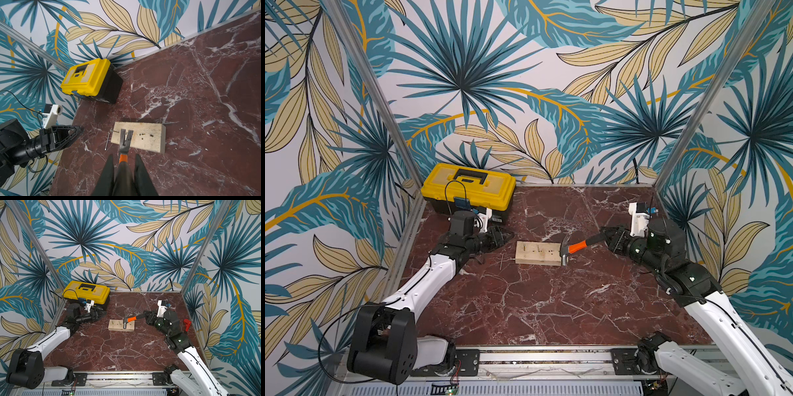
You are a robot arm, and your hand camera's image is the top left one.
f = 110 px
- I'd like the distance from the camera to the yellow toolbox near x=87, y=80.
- Measured from the camera, the yellow toolbox near x=87, y=80 is 47 centimetres away.
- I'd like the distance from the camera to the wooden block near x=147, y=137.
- Measured from the camera, the wooden block near x=147, y=137 is 36 centimetres away.
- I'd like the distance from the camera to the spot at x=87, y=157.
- Measured from the camera, the spot at x=87, y=157 is 52 centimetres away.
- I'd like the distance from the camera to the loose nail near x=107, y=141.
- Measured from the camera, the loose nail near x=107, y=141 is 50 centimetres away.
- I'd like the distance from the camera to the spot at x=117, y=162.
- Measured from the camera, the spot at x=117, y=162 is 43 centimetres away.
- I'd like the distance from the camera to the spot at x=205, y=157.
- Measured from the camera, the spot at x=205, y=157 is 30 centimetres away.
